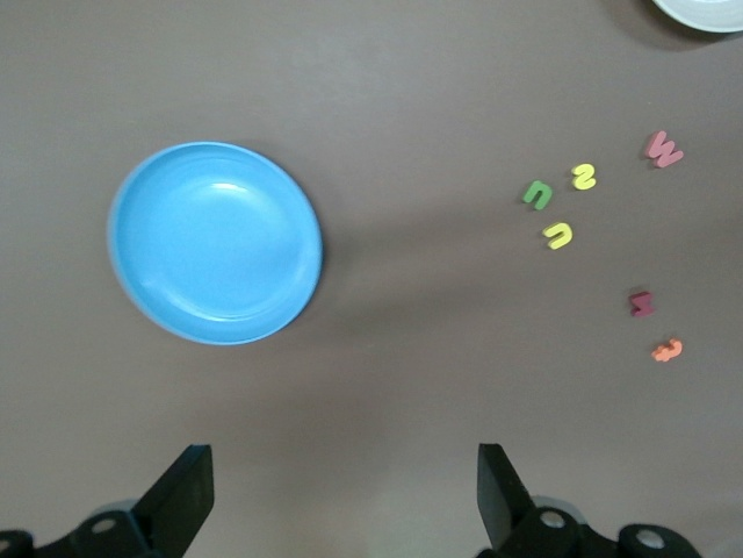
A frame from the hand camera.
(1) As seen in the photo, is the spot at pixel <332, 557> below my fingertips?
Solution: Yes
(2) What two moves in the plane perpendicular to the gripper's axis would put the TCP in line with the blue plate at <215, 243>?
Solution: Left 0.148 metres, up 0.077 metres
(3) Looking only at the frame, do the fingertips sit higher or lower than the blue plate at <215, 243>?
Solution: Lower
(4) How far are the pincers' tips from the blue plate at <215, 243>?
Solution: About 0.332 metres
